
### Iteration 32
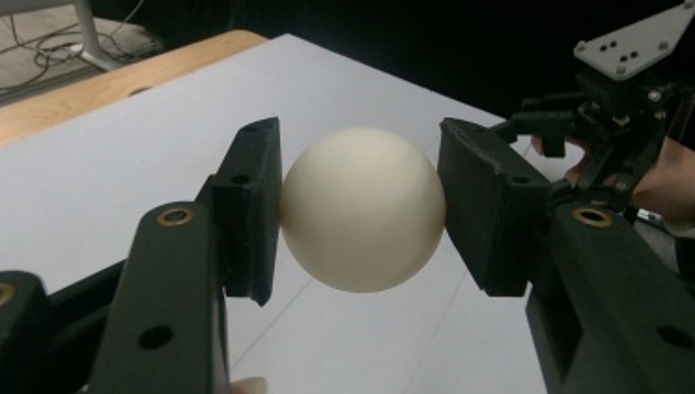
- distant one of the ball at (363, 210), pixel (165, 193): pixel (165, 193)
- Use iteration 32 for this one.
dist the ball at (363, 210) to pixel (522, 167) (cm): 4
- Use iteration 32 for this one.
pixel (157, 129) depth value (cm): 40

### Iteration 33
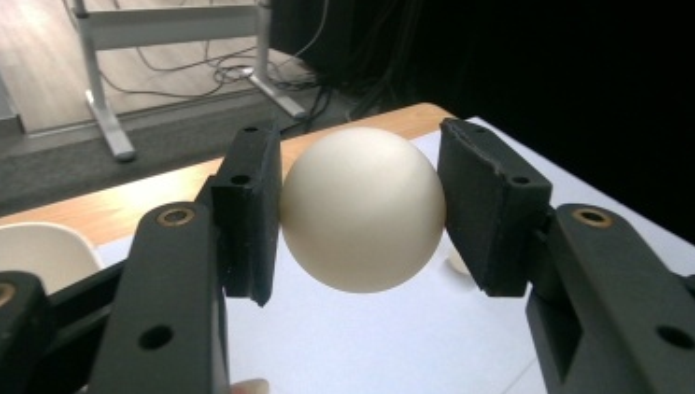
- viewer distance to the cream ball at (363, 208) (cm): 10
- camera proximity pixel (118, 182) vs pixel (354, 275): pixel (354, 275)
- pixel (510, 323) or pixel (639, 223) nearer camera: pixel (510, 323)
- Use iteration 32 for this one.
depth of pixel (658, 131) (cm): 30
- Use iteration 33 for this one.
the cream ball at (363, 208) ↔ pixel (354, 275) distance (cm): 2
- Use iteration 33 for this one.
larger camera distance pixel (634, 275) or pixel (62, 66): pixel (62, 66)
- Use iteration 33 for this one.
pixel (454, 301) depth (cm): 39
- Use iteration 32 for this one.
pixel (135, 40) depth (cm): 204
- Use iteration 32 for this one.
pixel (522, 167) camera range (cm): 9
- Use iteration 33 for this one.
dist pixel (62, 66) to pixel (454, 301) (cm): 229
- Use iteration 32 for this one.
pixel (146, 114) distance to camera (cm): 42
